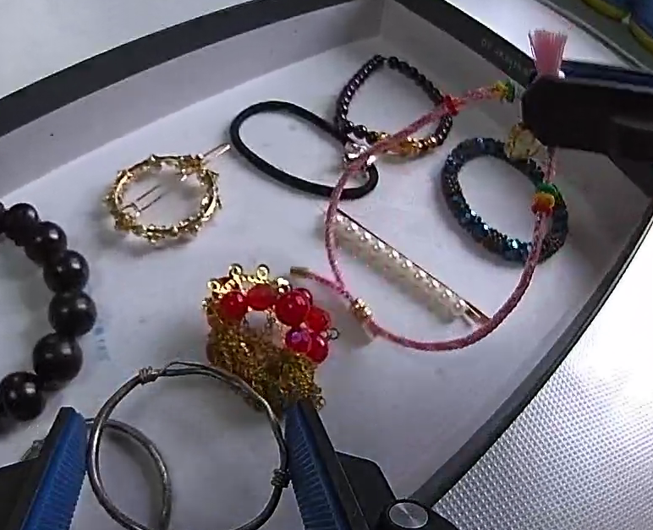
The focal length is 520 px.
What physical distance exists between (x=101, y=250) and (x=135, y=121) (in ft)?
0.198

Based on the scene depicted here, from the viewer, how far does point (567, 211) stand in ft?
0.683

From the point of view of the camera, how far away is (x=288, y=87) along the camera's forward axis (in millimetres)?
222

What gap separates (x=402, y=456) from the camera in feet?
0.466

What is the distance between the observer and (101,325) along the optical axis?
14.4 centimetres

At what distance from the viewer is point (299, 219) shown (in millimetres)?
181

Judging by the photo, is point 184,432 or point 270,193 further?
point 270,193

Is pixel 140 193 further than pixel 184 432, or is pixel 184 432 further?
pixel 140 193

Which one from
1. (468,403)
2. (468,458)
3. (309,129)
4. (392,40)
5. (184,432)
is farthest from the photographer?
(392,40)

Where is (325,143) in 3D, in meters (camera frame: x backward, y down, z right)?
(-0.205, -0.048, 0.001)

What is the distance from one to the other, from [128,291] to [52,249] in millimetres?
28

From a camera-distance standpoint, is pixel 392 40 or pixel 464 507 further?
pixel 392 40

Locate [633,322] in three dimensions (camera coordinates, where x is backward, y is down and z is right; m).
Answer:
(-0.192, 0.021, 0.132)

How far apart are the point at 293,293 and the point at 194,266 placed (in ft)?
0.135

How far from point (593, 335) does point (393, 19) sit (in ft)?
0.584

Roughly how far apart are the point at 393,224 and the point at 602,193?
107 mm

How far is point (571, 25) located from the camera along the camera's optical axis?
34.4 centimetres

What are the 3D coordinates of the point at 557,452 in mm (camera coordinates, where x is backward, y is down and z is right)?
(-154, 59, 81)

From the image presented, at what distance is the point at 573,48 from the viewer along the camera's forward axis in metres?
0.319

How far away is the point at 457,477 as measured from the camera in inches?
4.10

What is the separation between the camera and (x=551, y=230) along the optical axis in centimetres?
20.0

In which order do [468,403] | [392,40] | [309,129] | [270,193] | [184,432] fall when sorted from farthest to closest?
[392,40] → [309,129] → [270,193] → [468,403] → [184,432]

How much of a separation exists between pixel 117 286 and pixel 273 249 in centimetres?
5.2
